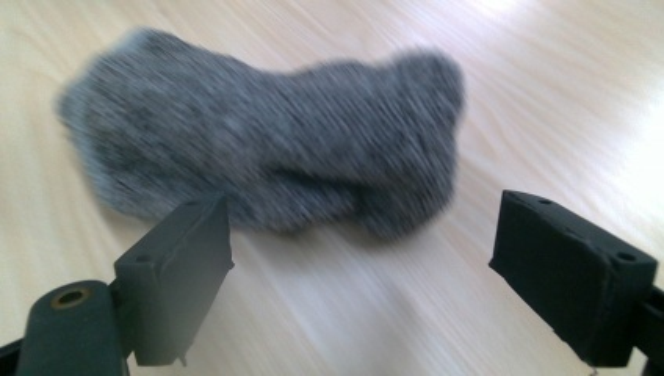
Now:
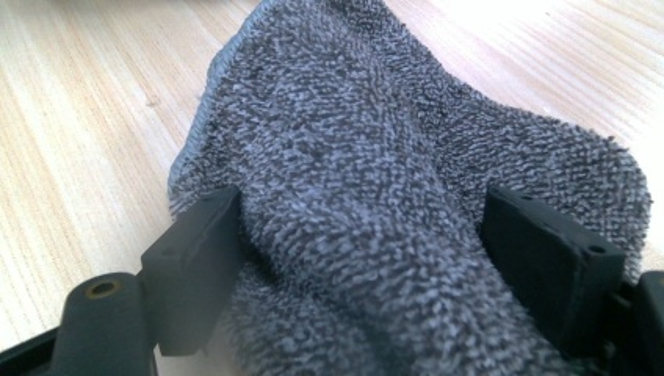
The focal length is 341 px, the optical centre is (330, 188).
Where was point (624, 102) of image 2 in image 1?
[461, 41]
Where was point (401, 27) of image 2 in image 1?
out of view
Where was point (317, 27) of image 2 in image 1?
out of view
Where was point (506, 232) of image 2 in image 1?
on the gripper
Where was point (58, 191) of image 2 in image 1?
hidden
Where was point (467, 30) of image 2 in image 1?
out of view
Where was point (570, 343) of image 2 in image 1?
on the gripper
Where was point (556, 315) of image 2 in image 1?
on the gripper
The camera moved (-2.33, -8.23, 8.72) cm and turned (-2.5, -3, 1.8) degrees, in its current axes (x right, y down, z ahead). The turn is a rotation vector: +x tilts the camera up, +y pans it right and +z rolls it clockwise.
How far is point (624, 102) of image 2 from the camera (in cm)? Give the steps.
Same point in image 1: (461, 41)
Lens distortion: small
With the camera's turn undone = (461, 41) rotated by (2.5, 3, -1.8) degrees = (480, 15)
Disparity in x = 480 - 624 = -144 px
Pixels from centre = 480 - 330 = 150 px
Depth = (focal length × move right - pixels from centre × move ahead) / disparity = (341 × (-2.33) - 150 × 8.72) / (-144) = (-794.53 - 1308) / (-144) = -2102.53 / (-144) = 14.6 cm
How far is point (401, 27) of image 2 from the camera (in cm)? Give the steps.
Same point in image 1: out of view, so can't triangulate
Estimated depth ≈ 15.4 cm
